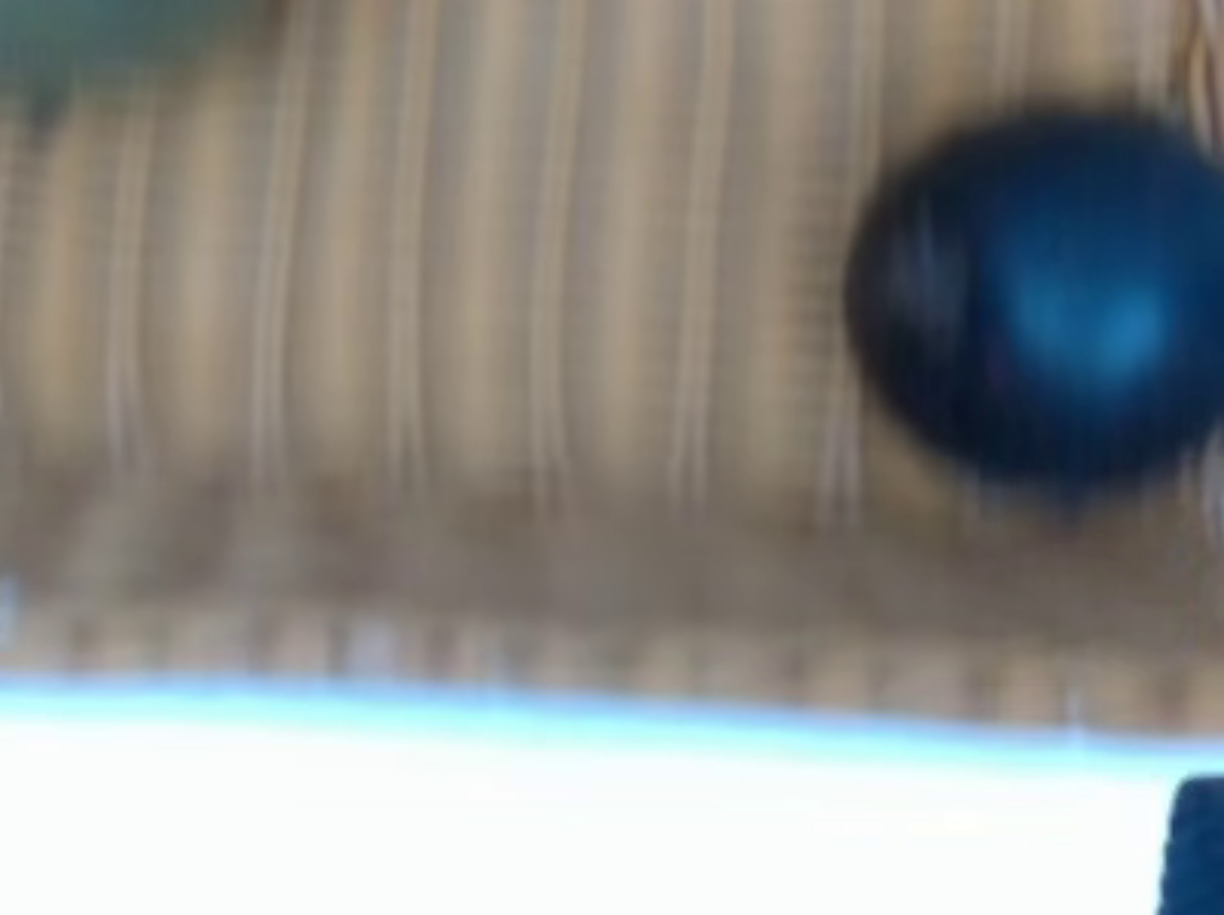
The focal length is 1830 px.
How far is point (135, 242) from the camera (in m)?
0.319
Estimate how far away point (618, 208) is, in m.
0.317
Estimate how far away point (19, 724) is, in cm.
32.7
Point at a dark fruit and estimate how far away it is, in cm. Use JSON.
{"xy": [1069, 285], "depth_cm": 27.6}
